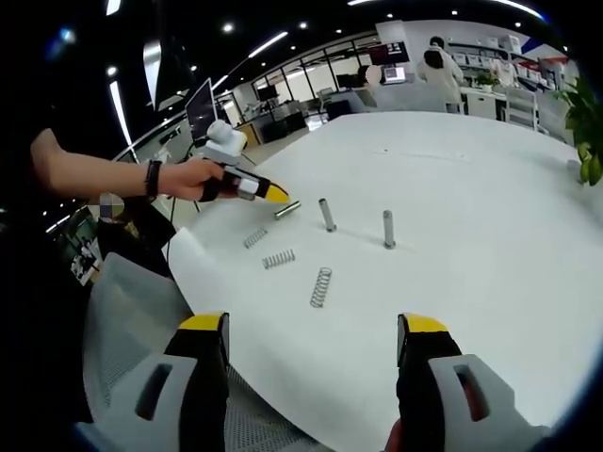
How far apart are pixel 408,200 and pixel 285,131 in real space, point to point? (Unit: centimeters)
505.0 cm
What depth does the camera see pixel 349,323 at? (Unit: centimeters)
20.1 cm
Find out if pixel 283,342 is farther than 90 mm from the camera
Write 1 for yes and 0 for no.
1
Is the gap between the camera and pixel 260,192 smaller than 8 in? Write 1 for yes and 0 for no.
0
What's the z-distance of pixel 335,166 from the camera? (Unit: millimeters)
517 mm
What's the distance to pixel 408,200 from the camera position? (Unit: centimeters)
32.2 cm
